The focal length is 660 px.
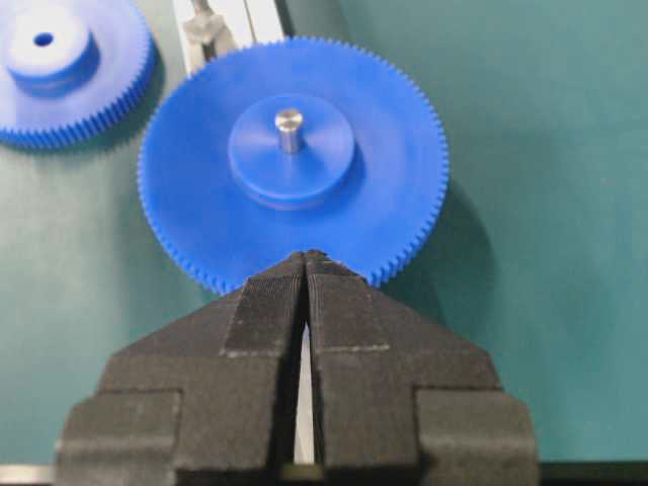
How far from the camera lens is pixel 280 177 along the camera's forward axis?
31.0 cm

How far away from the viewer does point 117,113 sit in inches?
15.74

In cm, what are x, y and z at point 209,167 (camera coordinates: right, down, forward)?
(-5.5, -4.2, 32.4)

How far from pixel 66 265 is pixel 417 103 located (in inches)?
8.29

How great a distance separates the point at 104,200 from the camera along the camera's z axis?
38.3 cm

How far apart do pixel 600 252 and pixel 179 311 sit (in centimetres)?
22.8

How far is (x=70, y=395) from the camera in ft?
1.099

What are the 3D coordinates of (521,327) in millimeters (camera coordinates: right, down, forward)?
(104, 39, 338)

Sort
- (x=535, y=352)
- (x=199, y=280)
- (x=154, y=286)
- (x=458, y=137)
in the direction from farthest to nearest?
(x=458, y=137) → (x=154, y=286) → (x=535, y=352) → (x=199, y=280)

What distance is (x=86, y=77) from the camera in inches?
15.71

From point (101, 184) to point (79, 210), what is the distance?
0.020 m

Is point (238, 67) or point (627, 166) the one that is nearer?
point (238, 67)

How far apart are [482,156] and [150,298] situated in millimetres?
205

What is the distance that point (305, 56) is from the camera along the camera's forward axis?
353mm

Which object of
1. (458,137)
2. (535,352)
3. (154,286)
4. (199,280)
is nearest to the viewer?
(199,280)

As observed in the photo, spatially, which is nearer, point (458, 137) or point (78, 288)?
point (78, 288)

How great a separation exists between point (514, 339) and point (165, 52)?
11.11 inches

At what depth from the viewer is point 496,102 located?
0.400 metres

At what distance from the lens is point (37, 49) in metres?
0.401

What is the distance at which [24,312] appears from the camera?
1.165 ft

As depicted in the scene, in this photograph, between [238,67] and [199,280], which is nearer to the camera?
[199,280]

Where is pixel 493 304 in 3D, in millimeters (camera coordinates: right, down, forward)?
(91, 27, 344)

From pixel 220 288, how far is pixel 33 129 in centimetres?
17.6
